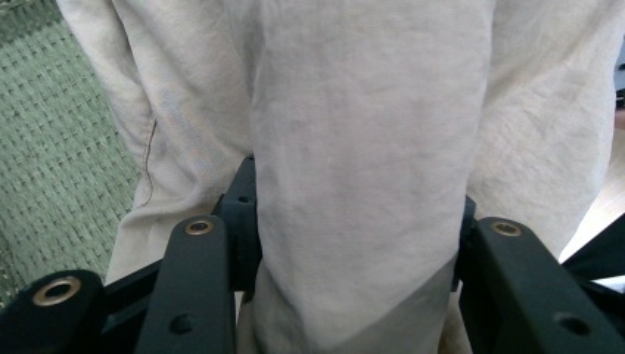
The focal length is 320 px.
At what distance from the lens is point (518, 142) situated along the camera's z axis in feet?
0.374

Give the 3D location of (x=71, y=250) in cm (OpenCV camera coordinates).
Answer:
(-22.7, 7.0, 30.1)

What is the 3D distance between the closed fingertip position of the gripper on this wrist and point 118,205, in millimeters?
282

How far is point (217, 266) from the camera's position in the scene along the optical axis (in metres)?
0.062

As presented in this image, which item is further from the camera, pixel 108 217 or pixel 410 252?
pixel 108 217

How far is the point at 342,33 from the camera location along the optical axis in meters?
0.061

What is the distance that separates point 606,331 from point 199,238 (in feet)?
0.245

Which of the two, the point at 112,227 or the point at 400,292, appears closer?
the point at 400,292

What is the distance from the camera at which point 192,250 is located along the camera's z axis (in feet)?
0.220

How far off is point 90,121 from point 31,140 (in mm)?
59

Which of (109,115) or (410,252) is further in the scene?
(109,115)

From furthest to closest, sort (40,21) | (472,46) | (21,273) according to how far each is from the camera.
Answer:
(40,21) > (21,273) > (472,46)

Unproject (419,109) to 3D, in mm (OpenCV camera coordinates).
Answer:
(21, -13, 63)

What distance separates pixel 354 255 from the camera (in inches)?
2.68

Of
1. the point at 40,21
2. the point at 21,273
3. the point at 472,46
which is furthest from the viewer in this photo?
the point at 40,21

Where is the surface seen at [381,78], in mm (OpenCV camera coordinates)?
(14, -19, 61)

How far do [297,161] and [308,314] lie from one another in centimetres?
3.4

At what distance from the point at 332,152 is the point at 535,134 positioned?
9.1 cm

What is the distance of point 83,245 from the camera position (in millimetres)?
302

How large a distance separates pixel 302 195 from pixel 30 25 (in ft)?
1.469

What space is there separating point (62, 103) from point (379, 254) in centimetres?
39.1

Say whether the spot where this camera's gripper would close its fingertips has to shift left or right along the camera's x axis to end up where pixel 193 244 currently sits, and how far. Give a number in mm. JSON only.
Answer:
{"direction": "left", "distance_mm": 36}

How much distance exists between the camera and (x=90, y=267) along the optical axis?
297 mm

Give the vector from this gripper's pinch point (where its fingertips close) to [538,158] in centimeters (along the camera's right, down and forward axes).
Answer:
(7.1, -1.3, 0.1)

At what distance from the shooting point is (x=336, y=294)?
0.228 feet

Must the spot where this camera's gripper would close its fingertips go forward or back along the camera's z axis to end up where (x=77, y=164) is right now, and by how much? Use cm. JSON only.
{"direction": "forward", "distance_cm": 20.5}

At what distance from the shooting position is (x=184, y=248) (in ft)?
0.221
